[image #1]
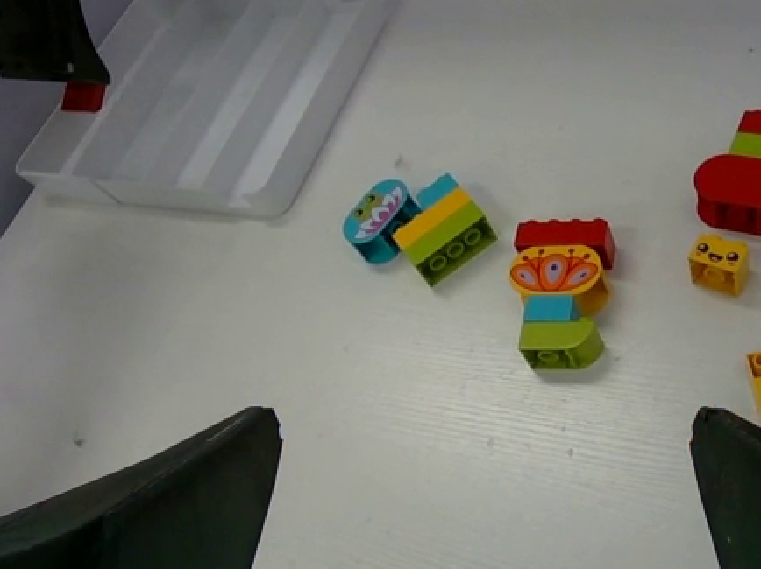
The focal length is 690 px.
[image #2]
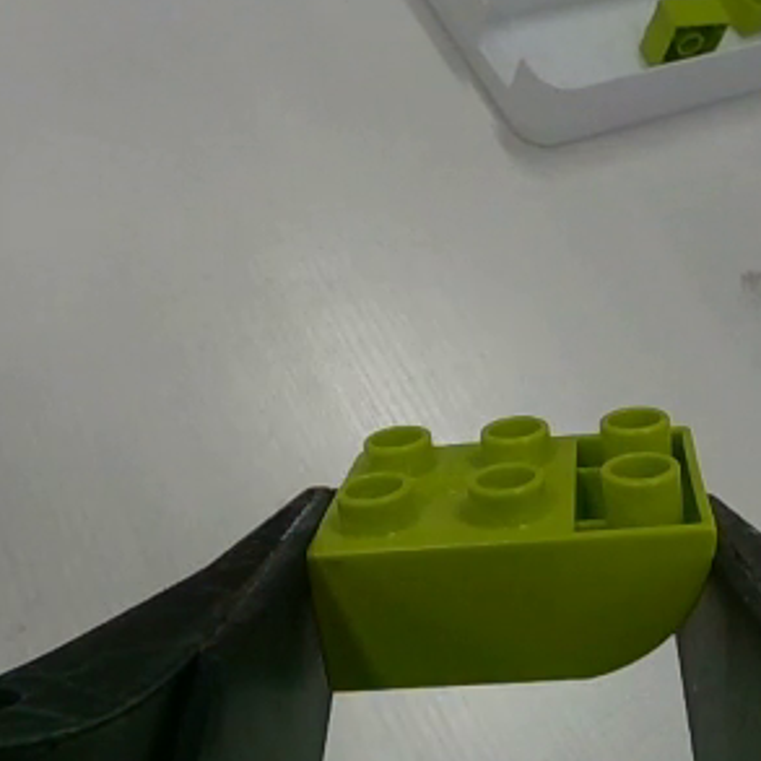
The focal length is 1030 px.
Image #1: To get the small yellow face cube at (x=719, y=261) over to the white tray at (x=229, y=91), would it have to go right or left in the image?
left

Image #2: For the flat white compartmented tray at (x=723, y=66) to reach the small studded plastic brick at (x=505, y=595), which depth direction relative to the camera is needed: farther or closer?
closer

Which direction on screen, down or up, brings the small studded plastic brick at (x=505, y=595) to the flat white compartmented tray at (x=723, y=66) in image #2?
up

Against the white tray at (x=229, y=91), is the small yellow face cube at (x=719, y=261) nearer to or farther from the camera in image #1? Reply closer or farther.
closer

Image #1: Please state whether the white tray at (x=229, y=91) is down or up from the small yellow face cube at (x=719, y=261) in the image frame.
up

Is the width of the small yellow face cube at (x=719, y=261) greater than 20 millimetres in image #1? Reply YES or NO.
YES

